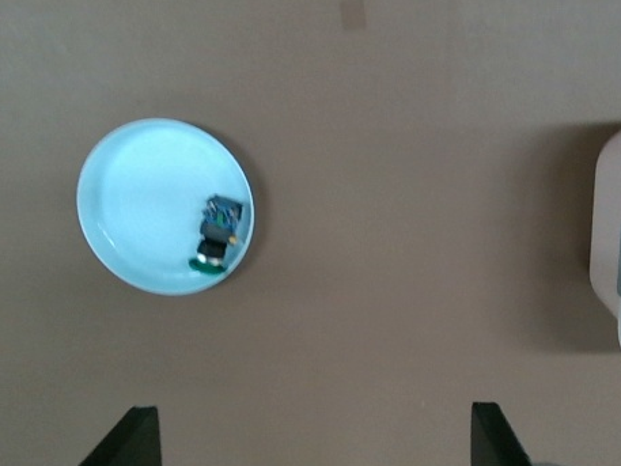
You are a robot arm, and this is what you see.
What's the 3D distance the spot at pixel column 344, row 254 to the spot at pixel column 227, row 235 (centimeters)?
roughly 12 cm
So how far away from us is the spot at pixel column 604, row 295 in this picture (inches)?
Looks like 19 in.
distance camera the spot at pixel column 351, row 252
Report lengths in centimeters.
The depth is 57 cm.
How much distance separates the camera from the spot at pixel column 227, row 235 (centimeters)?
Its depth is about 55 cm.
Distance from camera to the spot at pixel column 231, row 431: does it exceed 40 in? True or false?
False.
